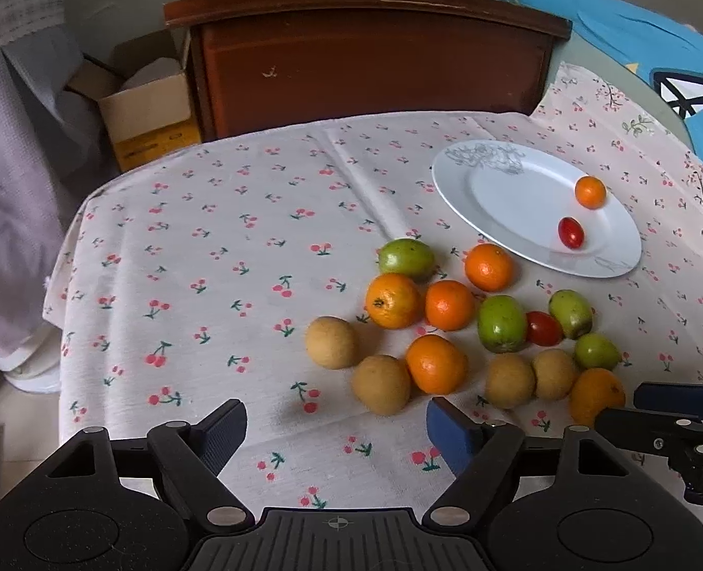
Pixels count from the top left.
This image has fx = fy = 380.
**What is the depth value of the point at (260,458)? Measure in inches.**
I'd say 6.2 in.

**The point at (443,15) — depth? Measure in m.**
Roughly 0.337 m from the viewpoint.

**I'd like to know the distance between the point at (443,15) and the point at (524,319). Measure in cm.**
approx 35.0 cm

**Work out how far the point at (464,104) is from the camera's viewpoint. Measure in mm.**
The camera is 440 mm from the point at (464,104).

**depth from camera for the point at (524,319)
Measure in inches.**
7.7 in from the camera.

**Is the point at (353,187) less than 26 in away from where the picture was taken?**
yes

